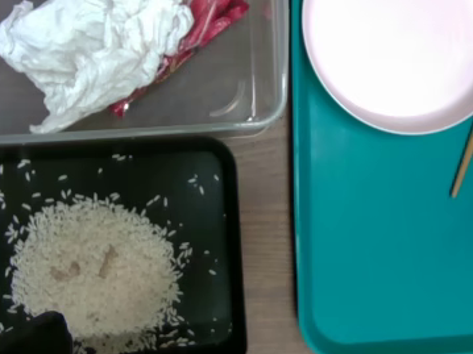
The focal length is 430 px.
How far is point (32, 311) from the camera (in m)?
0.346
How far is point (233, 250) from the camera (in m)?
0.362
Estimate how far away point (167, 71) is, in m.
0.321
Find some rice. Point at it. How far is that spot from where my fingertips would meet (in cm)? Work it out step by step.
Where the fingertips would meet: pixel (272, 337), depth ~ 9.5 cm
Rice: pixel (95, 274), depth ~ 35.1 cm
Ahead = object depth - fingertip depth = 35.1 - 9.5 = 25.6 cm
Right of the fingertips ~ -14.8 cm
Down from the fingertips ~ 3.9 cm
Total distance = sqrt(ahead**2 + right**2 + down**2) = sqrt(25.6**2 + (-14.8)**2 + 3.9**2) = 29.8 cm
